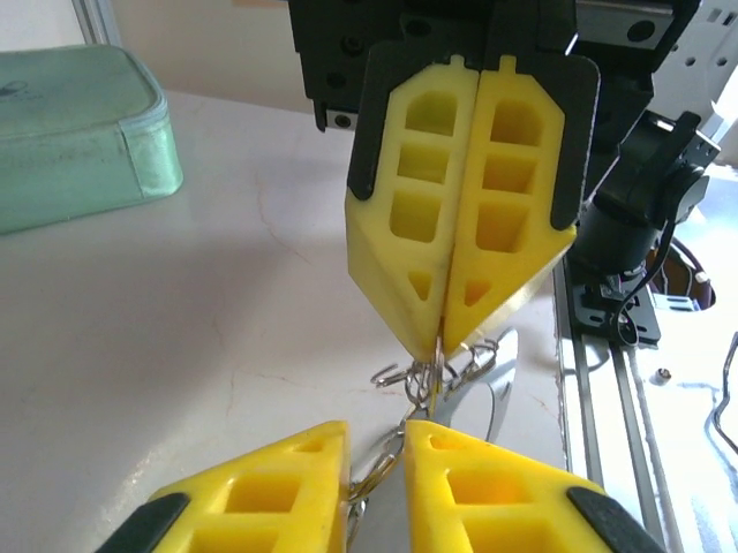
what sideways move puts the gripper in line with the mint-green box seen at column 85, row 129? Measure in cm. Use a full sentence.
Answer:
With respect to the gripper tips, the lateral displacement of the mint-green box seen at column 85, row 129 is 25.5 centimeters left.
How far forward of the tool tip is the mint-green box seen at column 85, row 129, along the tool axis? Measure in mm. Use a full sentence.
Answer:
Measured along the approach axis, the fingertips are short of the mint-green box seen at column 85, row 129 by 342 millimeters.
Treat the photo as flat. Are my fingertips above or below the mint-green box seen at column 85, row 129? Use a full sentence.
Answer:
The fingertips appear below the mint-green box seen at column 85, row 129 in the photo.
